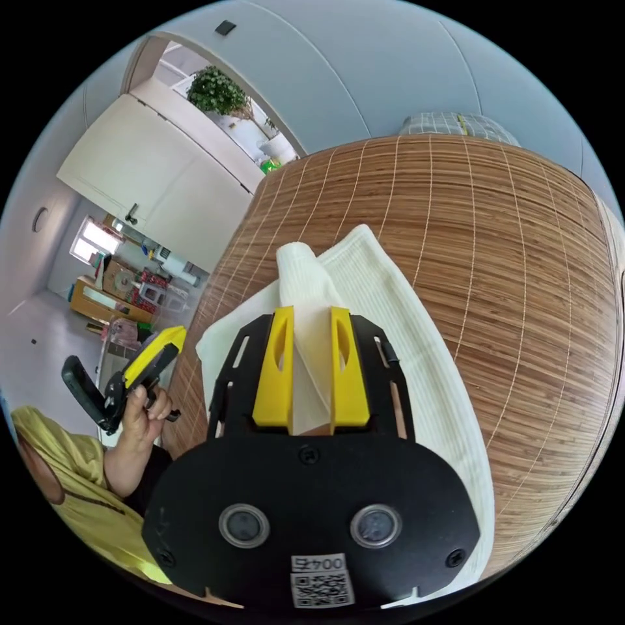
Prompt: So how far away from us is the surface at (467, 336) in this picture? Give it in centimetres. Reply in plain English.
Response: Roughly 11.6 cm from the viewpoint.

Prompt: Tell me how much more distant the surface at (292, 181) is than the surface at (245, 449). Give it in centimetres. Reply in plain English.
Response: About 25.9 cm.

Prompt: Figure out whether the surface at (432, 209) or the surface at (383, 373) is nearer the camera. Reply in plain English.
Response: The surface at (383, 373) is nearer the lens.

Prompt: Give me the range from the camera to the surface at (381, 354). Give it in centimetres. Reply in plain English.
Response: The camera is 8.4 cm from the surface at (381, 354).

